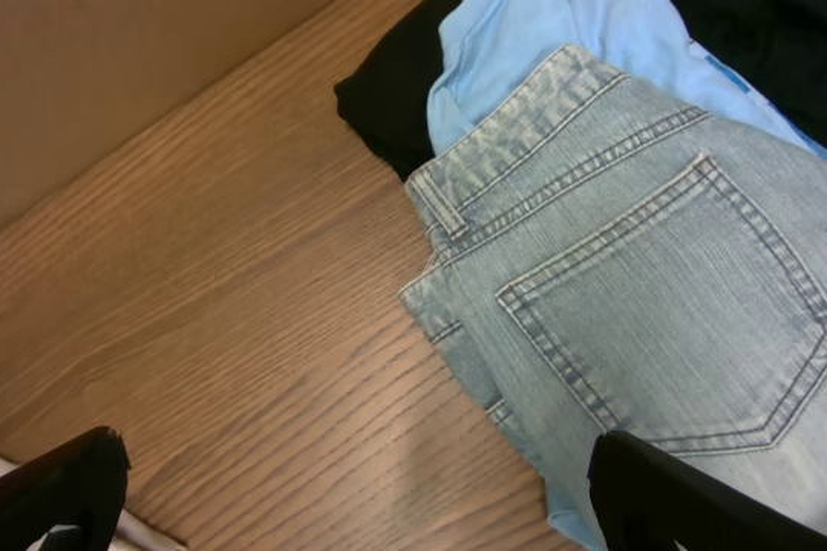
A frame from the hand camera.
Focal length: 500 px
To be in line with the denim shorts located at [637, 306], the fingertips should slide 6 inches right.
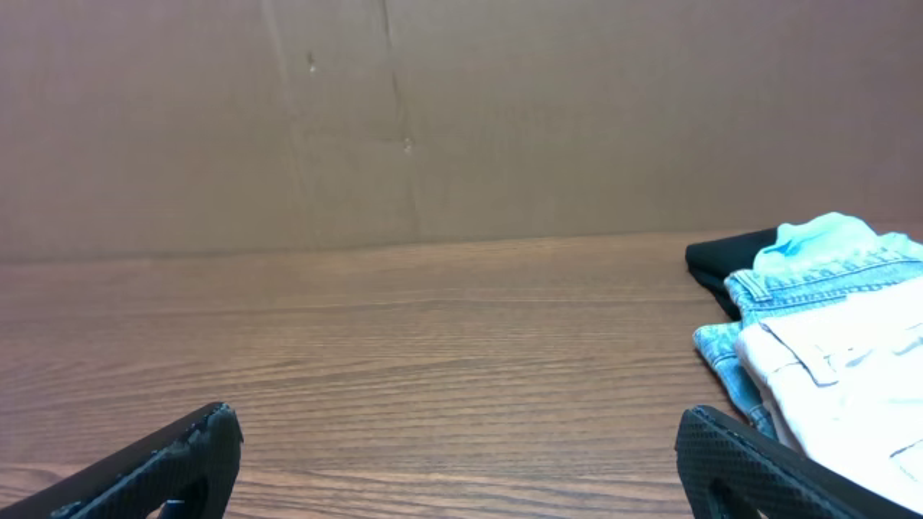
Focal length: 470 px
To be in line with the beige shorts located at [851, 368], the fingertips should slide 10 inches right.
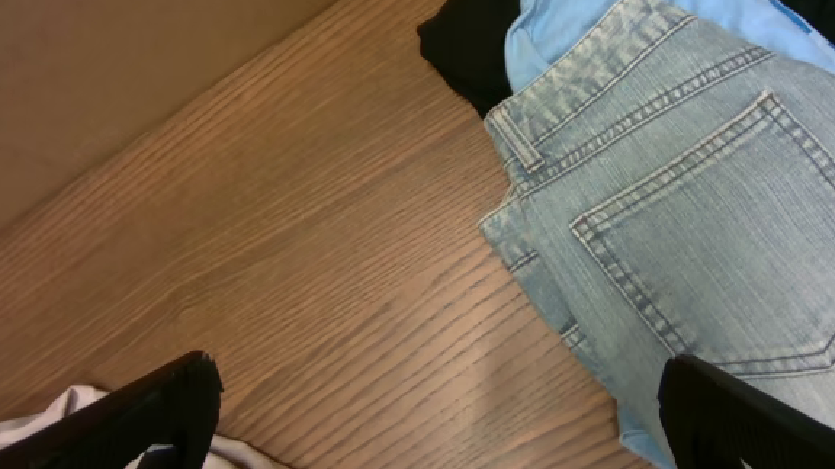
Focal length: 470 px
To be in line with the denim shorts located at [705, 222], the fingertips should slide 6 inches right.
